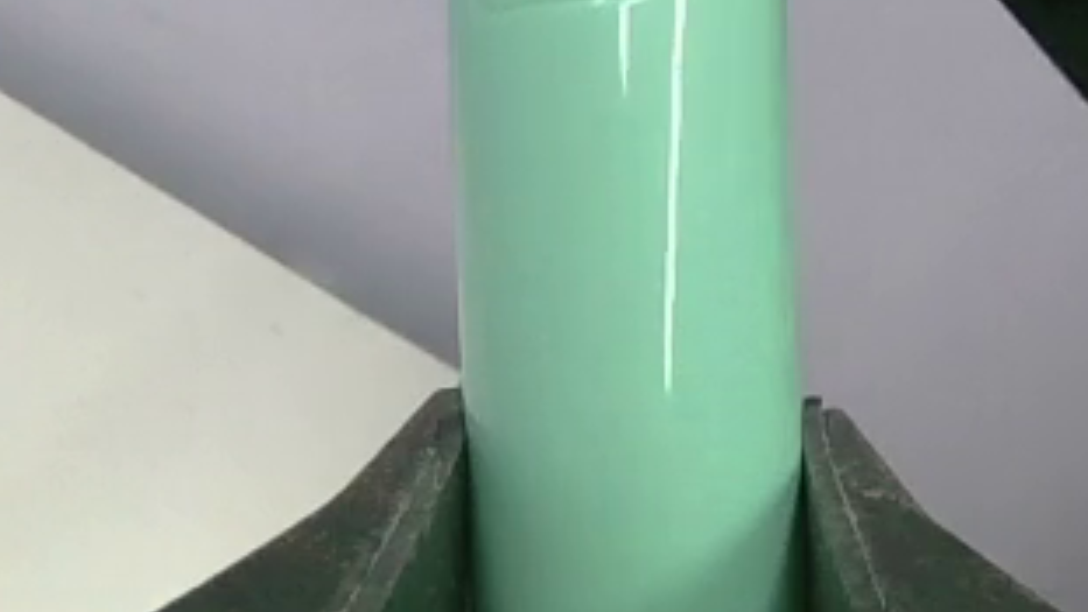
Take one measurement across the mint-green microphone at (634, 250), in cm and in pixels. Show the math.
Physical size ≈ 3.0 cm
Endpoints: (463, 255), (788, 246)
Size in pixels = √((788 - 463)² + (255 - 246)²) = 325 px
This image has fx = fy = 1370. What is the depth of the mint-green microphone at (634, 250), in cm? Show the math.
Distance from the camera = focal length · physical size / size in pixels = 1370 · 3.0 / 325 = 12.6 cm
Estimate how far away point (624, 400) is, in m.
0.117
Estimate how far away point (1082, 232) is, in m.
0.705
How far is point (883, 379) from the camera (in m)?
0.776
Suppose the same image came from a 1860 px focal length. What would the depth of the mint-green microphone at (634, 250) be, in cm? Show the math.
Distance from the camera = focal length · physical size / size in pixels = 1860 · 3.0 / 325 = 17.2 cm
